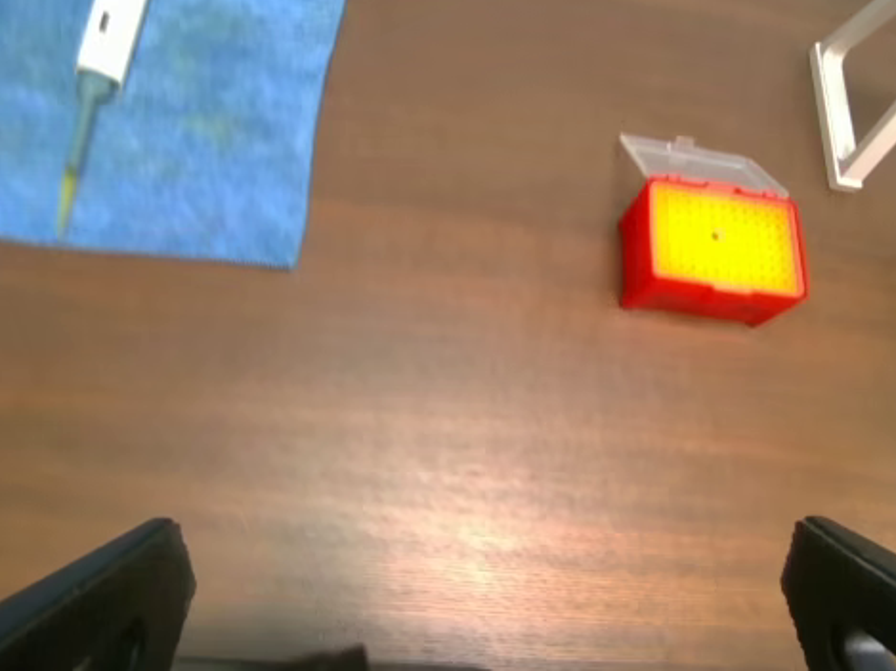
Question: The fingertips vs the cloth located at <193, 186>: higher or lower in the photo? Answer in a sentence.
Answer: The fingertips are lower in the photo.

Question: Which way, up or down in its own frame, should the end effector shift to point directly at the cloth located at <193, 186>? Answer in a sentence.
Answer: Shift down.

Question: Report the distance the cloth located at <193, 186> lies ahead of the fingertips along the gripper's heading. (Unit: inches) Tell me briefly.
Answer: Close to 14.4 in.

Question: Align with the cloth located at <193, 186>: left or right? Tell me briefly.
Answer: Left, no doubt.

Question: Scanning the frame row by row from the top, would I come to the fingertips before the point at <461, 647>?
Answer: Yes.

